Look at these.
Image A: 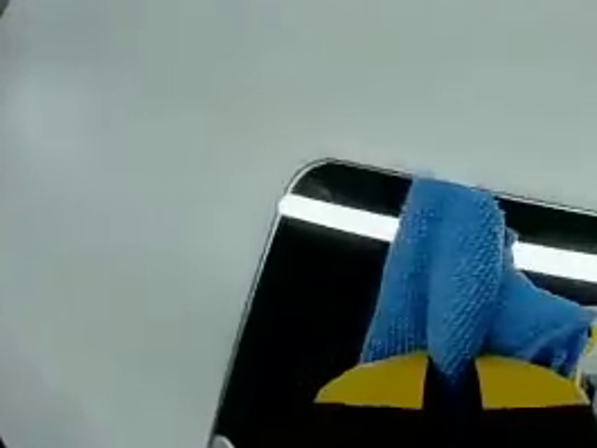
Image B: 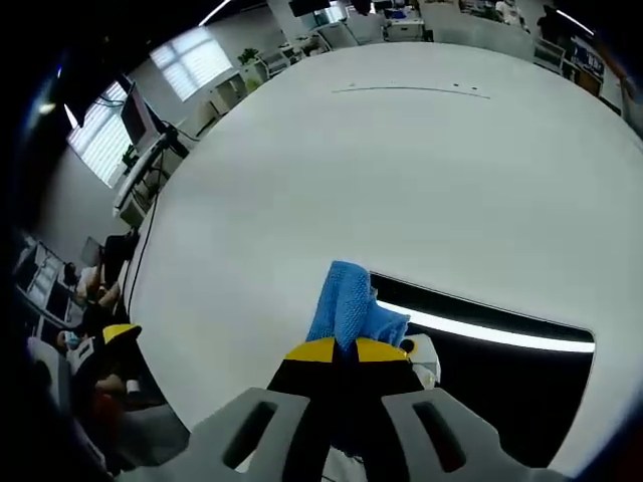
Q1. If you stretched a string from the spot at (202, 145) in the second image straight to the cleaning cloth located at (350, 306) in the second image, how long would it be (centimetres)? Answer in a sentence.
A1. The real-world distance between the spot at (202, 145) in the second image and the cleaning cloth located at (350, 306) in the second image is approximately 61.5 cm.

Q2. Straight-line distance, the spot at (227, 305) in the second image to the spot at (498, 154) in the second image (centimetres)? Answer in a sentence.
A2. The Euclidean distance from the spot at (227, 305) in the second image to the spot at (498, 154) in the second image measures 32.6 cm.

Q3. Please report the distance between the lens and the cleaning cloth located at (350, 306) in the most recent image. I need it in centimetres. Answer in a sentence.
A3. The camera sees the cleaning cloth located at (350, 306) in the most recent image at a depth of 11.0 cm.

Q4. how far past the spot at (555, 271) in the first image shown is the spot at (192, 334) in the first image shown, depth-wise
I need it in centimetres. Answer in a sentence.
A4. The spot at (192, 334) in the first image shown sits deeper in the scene than the spot at (555, 271) in the first image shown, by 7.5 cm.

